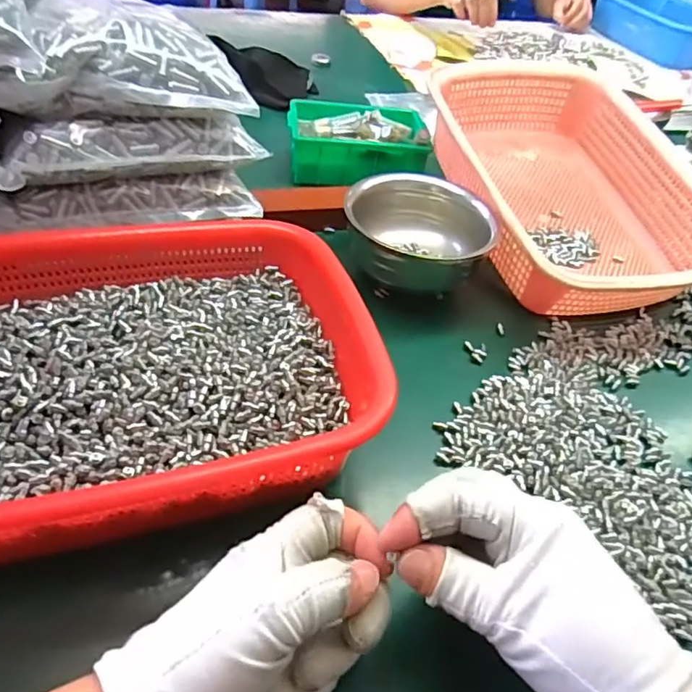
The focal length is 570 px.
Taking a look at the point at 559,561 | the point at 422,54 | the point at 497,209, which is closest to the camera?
the point at 559,561

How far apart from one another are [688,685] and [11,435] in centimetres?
31.9

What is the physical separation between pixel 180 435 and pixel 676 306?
17.69 inches

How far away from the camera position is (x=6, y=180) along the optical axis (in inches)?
14.40

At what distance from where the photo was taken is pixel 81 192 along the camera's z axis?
0.410 metres

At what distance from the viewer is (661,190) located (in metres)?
0.547

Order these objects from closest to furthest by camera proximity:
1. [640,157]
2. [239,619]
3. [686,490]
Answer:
[239,619]
[686,490]
[640,157]

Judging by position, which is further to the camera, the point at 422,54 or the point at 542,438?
the point at 422,54

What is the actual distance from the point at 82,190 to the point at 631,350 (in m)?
0.439

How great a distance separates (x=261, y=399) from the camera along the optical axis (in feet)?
1.060

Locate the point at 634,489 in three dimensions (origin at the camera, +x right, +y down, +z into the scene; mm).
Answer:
(178, 89, 351)

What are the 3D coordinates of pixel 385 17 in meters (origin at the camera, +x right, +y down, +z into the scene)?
(0.071, -0.602, 1.032)

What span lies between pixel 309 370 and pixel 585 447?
0.629 ft

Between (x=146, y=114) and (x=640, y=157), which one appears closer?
(x=146, y=114)

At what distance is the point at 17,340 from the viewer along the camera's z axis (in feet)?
1.092

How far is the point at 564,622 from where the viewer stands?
21.0cm

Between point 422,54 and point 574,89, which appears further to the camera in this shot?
point 422,54

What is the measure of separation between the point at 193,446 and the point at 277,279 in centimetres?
15.9

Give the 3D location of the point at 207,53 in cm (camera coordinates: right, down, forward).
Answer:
(-9.6, -20.3, 39.1)

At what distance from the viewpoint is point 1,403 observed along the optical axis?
0.302 m

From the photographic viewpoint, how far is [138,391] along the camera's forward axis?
31.0 cm

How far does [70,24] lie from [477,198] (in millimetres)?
314

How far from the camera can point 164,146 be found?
1.326 ft
